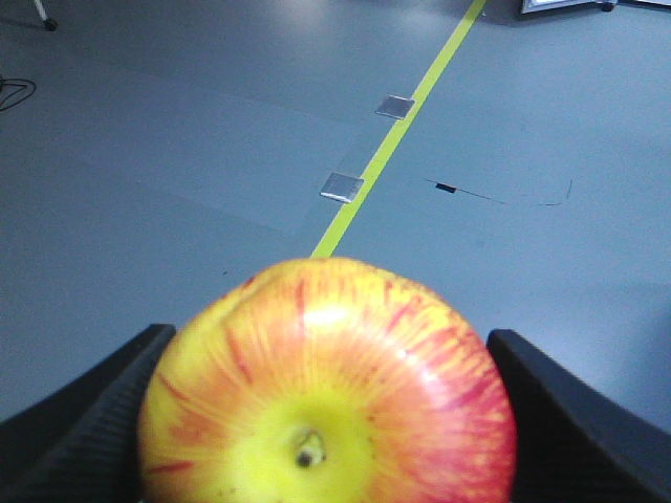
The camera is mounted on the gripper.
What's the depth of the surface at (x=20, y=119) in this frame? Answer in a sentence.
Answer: The surface at (x=20, y=119) is at a depth of 213.7 cm.
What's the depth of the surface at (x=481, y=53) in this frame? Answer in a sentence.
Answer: The surface at (x=481, y=53) is at a depth of 208.3 cm.
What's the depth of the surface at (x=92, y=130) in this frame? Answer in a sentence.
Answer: The surface at (x=92, y=130) is at a depth of 204.4 cm.
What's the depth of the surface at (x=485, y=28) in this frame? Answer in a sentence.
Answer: The surface at (x=485, y=28) is at a depth of 218.8 cm.
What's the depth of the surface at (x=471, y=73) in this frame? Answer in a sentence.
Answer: The surface at (x=471, y=73) is at a depth of 201.0 cm.
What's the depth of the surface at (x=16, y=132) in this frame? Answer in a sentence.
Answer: The surface at (x=16, y=132) is at a depth of 208.9 cm.
